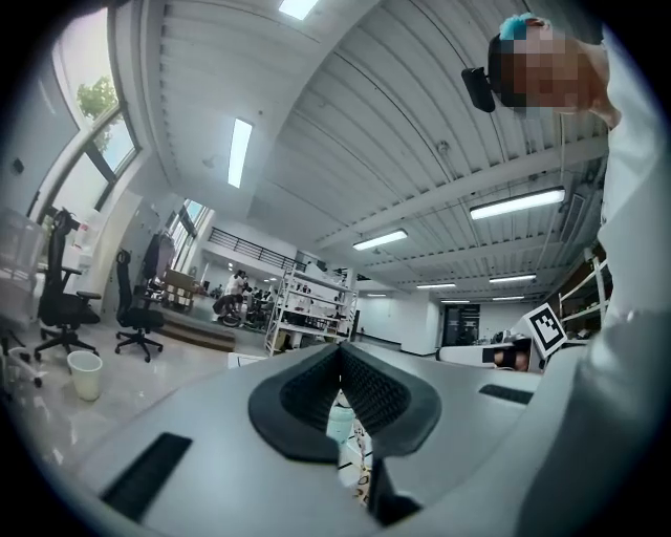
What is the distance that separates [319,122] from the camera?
134.2 centimetres

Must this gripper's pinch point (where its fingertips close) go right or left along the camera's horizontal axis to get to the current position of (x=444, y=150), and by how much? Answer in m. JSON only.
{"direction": "right", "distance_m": 1.114}

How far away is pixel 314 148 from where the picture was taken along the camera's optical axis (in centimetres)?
168.4

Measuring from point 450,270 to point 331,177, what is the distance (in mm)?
4222

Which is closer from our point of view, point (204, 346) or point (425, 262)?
point (204, 346)

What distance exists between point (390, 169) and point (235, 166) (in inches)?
78.12

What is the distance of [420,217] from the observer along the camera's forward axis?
98.03 inches

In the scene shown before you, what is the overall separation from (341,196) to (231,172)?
1.678 m

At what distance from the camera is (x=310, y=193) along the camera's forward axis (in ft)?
8.263

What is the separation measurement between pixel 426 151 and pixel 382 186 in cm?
76.9

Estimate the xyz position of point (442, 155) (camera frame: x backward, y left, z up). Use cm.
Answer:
(-138.4, -117.3, 125.9)

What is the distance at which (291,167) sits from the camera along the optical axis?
201.6 cm

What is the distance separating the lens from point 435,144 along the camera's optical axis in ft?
4.223

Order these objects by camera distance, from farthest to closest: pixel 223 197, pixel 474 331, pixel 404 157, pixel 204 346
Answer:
pixel 474 331, pixel 223 197, pixel 204 346, pixel 404 157

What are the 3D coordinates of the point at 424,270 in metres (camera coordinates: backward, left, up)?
(-4.604, -2.650, -0.099)

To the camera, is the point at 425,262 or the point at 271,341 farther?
the point at 425,262

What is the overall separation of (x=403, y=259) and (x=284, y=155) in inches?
146.55

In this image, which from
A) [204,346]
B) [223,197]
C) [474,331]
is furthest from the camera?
[474,331]

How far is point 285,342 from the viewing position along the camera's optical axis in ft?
10.373

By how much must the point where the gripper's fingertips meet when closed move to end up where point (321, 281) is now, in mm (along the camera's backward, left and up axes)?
(-3775, 445, -311)

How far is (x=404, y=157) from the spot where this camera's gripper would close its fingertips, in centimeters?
211.9

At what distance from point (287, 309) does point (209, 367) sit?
6.008ft

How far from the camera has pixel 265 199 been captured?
111.72 inches

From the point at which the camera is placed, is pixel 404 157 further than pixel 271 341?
No

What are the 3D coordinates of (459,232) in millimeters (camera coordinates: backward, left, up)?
(-2546, -2282, 656)

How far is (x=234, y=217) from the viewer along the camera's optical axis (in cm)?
313.6

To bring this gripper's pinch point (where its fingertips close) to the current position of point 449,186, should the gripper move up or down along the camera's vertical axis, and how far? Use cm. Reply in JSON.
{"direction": "up", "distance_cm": 110.9}
